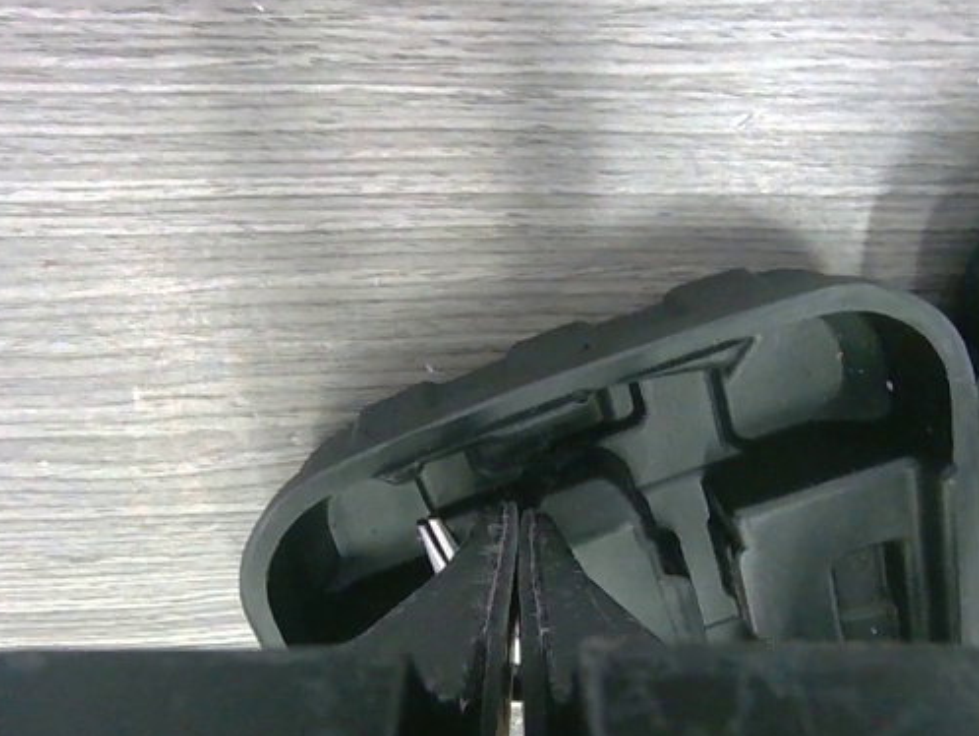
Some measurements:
Verify: TCP axis passes within 30 millimeters of the black tool case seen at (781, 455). Answer in JSON.
=> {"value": false}
Would the gripper still be short of the black tool case after advancing 9.8 millimeters in the direction it points? Answer in JSON.
=> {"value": true}
